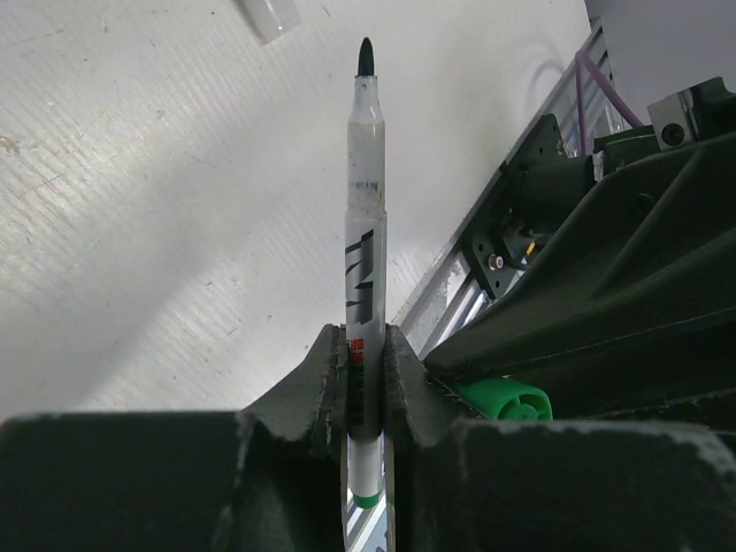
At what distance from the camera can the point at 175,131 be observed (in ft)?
0.627

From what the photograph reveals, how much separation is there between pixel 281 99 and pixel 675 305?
0.666ft

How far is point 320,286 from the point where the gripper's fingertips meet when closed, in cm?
10.4

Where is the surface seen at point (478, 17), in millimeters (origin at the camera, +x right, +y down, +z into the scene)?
(86, -206, 350)

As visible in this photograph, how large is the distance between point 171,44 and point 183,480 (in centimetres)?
20.7

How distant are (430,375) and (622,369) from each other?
0.038 m

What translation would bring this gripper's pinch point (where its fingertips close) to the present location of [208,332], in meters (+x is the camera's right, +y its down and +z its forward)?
(-0.073, 0.006, 0.056)

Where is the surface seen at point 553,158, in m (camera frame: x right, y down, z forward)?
(0.183, -0.121, 0.444)

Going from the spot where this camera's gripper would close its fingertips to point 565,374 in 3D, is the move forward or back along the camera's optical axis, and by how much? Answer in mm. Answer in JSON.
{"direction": "back", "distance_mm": 57}

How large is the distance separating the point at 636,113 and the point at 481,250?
0.411 metres

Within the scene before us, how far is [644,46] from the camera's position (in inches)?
21.12

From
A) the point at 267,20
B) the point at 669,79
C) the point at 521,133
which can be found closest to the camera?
the point at 267,20

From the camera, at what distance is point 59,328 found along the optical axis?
164mm

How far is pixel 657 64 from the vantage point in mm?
544

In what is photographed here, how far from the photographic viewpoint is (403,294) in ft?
0.976

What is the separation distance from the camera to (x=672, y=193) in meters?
0.100

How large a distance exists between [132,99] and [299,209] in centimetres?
9.0

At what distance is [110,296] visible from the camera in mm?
176

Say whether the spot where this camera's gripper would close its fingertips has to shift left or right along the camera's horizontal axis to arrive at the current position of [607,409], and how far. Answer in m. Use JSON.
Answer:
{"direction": "right", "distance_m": 0.045}

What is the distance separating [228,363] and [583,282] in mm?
165

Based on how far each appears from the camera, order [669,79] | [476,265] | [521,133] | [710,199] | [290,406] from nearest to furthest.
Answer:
1. [290,406]
2. [710,199]
3. [476,265]
4. [521,133]
5. [669,79]

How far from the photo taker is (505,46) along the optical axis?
37.9 cm

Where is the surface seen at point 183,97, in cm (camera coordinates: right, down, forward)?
(-8.0, -7.9, 19.3)

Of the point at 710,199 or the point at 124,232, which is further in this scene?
the point at 124,232

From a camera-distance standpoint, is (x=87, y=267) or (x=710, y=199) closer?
(x=710, y=199)

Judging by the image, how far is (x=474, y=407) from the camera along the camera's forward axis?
0.271ft

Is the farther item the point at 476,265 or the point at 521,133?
the point at 521,133
